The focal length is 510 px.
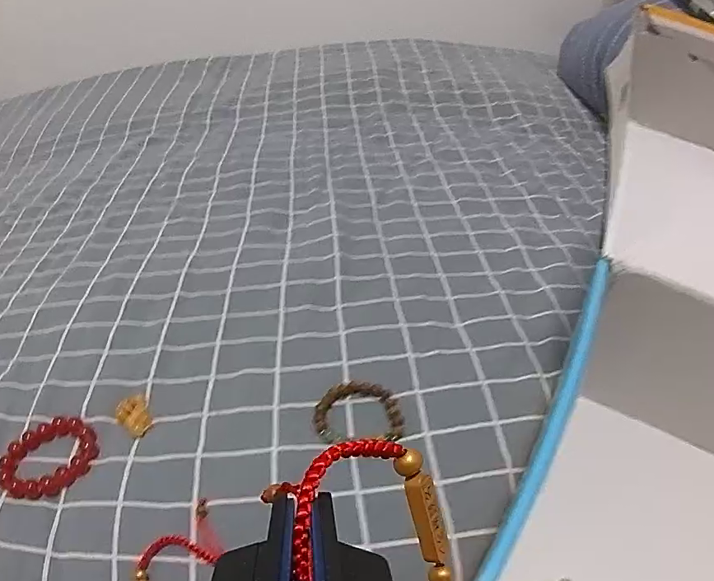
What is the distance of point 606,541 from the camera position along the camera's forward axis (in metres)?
0.256

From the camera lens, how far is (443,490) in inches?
11.19

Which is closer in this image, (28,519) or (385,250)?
(28,519)

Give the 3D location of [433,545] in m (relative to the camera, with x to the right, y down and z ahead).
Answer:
(0.023, 0.070, 0.128)

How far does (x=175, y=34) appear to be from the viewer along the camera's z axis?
974 mm

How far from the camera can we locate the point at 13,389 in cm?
34.2

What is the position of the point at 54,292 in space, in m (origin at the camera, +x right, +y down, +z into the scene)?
(-0.308, -0.010, 0.457)

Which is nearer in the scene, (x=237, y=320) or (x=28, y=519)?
(x=28, y=519)

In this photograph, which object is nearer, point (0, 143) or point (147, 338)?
point (147, 338)

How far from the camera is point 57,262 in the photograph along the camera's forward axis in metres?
0.509

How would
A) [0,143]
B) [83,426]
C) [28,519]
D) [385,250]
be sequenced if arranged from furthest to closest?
[0,143] → [385,250] → [83,426] → [28,519]

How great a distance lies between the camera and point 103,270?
0.486 meters

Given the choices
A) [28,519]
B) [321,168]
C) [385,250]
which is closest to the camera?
[28,519]

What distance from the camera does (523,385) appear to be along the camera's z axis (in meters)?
0.355

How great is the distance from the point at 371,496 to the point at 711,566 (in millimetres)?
235

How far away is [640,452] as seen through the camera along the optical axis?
30.5cm

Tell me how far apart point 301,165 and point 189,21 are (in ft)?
1.931

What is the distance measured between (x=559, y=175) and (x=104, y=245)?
602mm

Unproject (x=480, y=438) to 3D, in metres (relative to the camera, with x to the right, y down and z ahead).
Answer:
(0.082, 0.094, 0.315)

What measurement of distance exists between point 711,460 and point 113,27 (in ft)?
4.086

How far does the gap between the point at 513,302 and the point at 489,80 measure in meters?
0.645

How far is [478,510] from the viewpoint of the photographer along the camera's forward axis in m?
0.274

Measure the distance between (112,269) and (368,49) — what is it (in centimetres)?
74.6
